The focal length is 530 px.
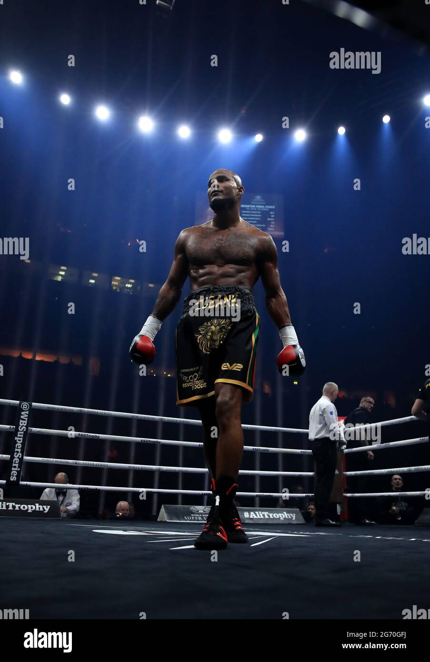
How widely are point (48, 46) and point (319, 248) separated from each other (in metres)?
6.47

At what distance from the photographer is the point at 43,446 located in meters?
9.46

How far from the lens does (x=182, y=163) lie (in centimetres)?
1115

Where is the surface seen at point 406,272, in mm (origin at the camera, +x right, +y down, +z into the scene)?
(4159, -1264, 11539)

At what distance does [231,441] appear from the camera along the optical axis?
6.35 feet

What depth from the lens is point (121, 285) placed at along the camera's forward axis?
12.0m

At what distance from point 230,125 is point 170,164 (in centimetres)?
146

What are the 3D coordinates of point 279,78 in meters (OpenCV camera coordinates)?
(1.13, -4.42, 9.33)

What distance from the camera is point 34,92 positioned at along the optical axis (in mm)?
9547

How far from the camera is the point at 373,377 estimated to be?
12.0 meters

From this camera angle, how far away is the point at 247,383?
2039 mm

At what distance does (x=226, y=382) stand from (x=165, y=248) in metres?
10.3

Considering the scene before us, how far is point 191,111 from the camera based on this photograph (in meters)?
10.3

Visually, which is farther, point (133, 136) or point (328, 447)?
point (133, 136)

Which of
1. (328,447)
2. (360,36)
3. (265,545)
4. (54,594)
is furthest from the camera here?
(360,36)

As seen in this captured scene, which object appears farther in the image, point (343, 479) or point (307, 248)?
point (307, 248)

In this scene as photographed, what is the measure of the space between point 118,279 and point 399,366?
6600 millimetres

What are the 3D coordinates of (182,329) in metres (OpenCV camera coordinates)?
(-0.14, -0.01, 2.20)

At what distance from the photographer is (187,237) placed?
2.39 metres

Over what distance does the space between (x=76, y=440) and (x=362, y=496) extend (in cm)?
670

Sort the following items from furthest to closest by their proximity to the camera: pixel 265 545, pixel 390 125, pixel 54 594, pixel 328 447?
pixel 390 125, pixel 328 447, pixel 265 545, pixel 54 594

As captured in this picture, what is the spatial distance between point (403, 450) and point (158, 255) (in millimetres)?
6576

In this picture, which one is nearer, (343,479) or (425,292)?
(343,479)
